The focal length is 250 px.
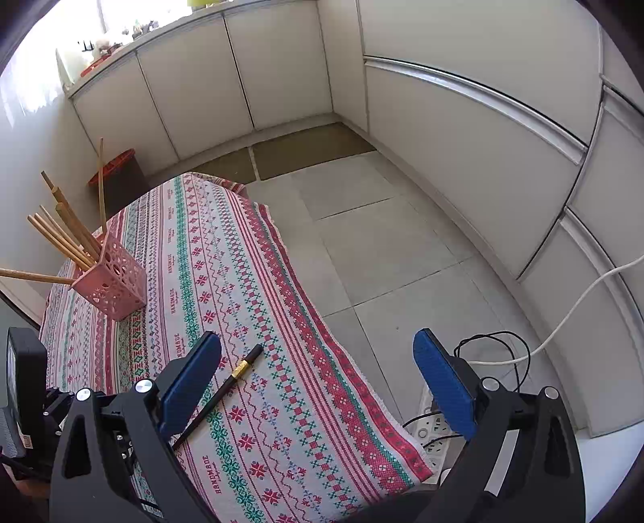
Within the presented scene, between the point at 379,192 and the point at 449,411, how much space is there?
2.524 ft

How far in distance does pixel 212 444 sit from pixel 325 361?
14.2cm

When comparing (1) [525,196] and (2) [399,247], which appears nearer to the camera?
(1) [525,196]

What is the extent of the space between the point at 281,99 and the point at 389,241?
2.885ft

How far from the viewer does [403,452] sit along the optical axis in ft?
0.520

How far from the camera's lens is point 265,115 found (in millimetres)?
1018

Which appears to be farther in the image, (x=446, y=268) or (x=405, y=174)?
(x=405, y=174)

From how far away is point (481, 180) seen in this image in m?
0.424

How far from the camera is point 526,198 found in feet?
1.044

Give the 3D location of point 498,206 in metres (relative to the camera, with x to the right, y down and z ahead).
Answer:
(0.373, -0.122, 0.402)

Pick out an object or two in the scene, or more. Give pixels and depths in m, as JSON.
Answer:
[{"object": "gold-banded chopstick", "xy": [238, 372], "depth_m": 0.213}, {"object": "tablecloth", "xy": [281, 402], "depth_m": 0.195}, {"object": "basket", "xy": [113, 282], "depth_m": 0.232}, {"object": "white power strip", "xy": [433, 434], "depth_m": 0.324}]

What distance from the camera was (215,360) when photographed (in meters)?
0.098

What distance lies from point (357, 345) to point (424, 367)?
405mm

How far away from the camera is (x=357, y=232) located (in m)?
0.670

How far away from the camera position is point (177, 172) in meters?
1.081

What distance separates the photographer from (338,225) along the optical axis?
0.694m

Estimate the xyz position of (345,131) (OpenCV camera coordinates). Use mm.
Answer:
(137, -663, 1090)
